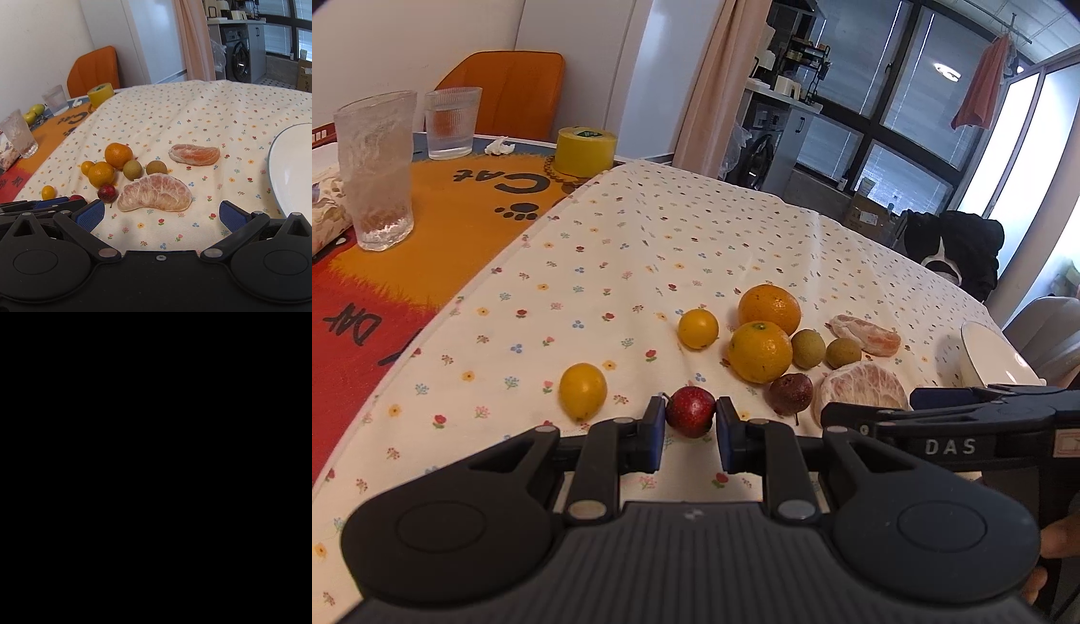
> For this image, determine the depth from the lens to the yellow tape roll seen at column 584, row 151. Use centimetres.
about 39.0 cm
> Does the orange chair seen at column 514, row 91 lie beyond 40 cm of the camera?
yes
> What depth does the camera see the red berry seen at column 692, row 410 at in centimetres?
about 14.5 cm
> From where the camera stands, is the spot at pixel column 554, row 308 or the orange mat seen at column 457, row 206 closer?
the spot at pixel column 554, row 308
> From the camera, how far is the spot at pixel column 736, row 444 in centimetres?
about 10.2 cm
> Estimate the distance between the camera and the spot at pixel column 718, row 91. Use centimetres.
about 103.0 cm
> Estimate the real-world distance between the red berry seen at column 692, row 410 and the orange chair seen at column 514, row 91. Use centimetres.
about 105.6 cm
